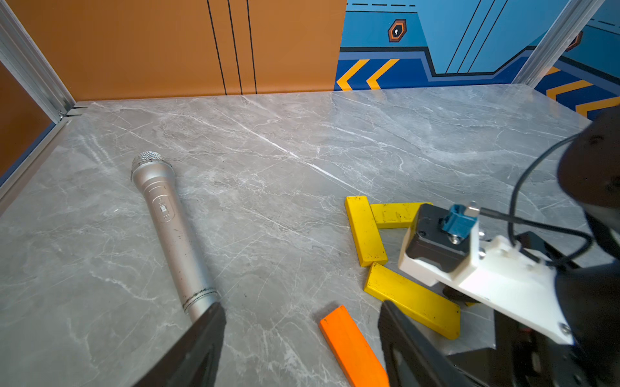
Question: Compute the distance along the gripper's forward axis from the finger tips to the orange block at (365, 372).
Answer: approximately 37 millimetres

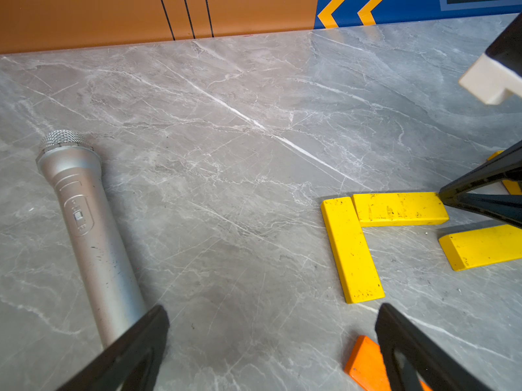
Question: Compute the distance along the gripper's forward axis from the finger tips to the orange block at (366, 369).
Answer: approximately 25 millimetres

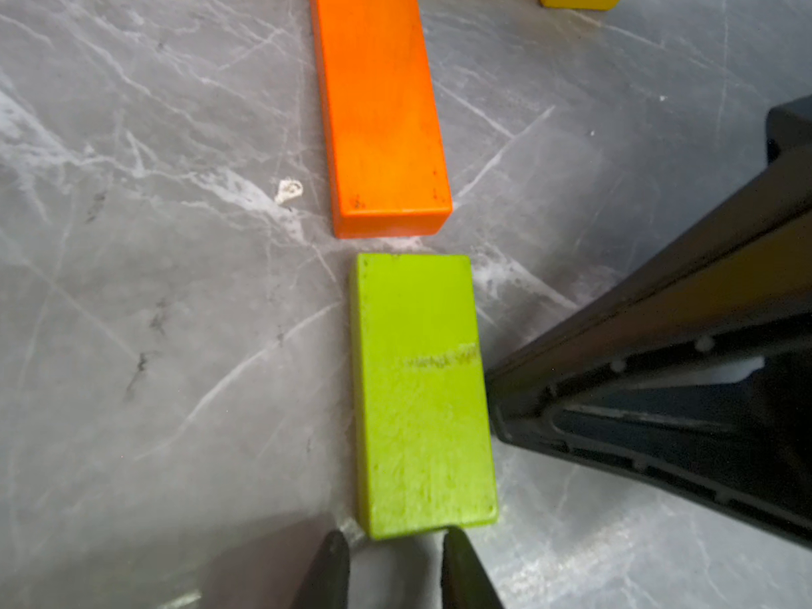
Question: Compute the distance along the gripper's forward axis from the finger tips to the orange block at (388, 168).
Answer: approximately 51 millimetres

